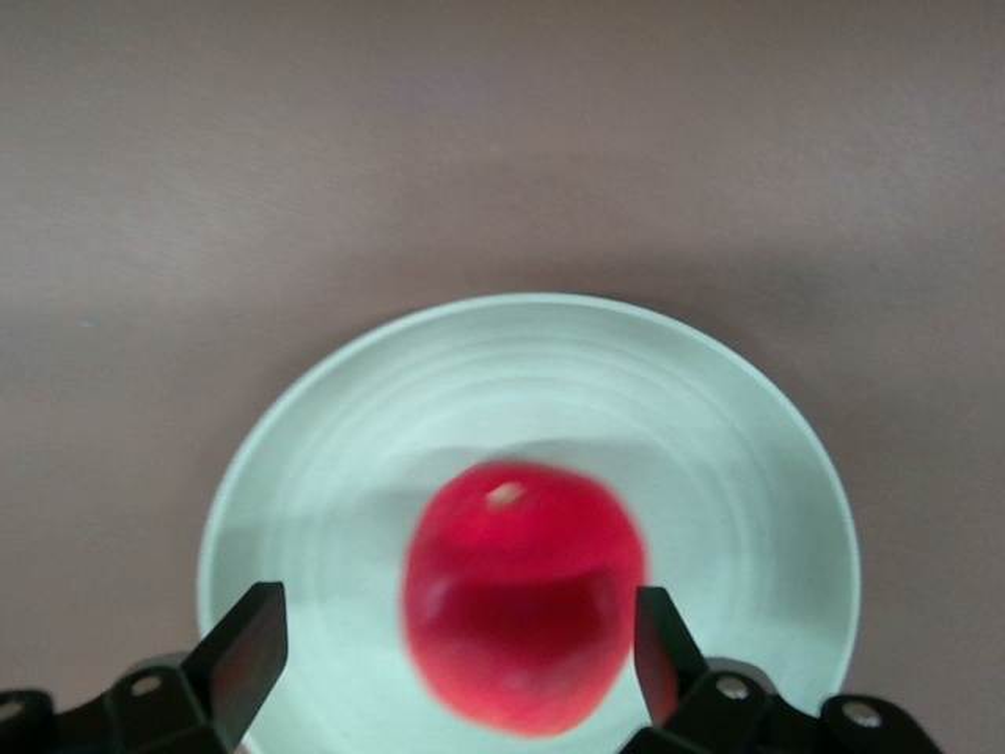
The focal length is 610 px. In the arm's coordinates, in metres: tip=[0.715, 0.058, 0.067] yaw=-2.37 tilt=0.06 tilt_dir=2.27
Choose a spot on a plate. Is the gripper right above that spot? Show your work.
Plate: at (605, 388)
Where the gripper would land: (472, 549)
Gap right in the picture ≈ 0.047 m
Gap up in the picture ≈ 0.047 m
Picture right, in the arm's axes = (cos(yaw), sin(yaw)) = (cos(-2.37), sin(-2.37)) = (-0.717, -0.697)
Picture up, in the arm's axes = (-sin(yaw), cos(yaw)) = (0.697, -0.717)
Move = gap right × picture right + gap up × picture up = 0.047 × (-0.717, -0.697) + 0.047 × (0.697, -0.717) = (-0.001, -0.066) m
Target = tip + move = (0.715, 0.058) + (-0.001, -0.066) = (0.714, -0.008) m
Distance to move = √((-0.001)² + (-0.066)²) = 0.066 m
Lined up (within 0.02 m)? 0.066 ≥ 0.02, so no
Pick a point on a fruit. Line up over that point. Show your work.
Fruit: at (525, 564)
Where the gripper would land: (472, 549)
Gap right in the picture ≈ 0.017 m
Gap up in the picture ≈ -0.004 m
Picture right, in the arm's axes = (cos(yaw), sin(yaw)) = (cos(-2.37), sin(-2.37)) = (-0.717, -0.697)
Picture up, in the arm's axes = (-sin(yaw), cos(yaw)) = (0.697, -0.717)
Move = gap right × picture right + gap up × picture up = 0.017 × (-0.717, -0.697) + (-0.004) × (0.697, -0.717) = (-0.015, -0.009) m
Target = tip + move = (0.715, 0.058) + (-0.015, -0.009) = (0.700, 0.049) m
Distance to move = √((-0.015)² + (-0.009)²) = 0.017 m
Lined up before moving (within 0.02 m)? 0.017 < 0.02, so yes
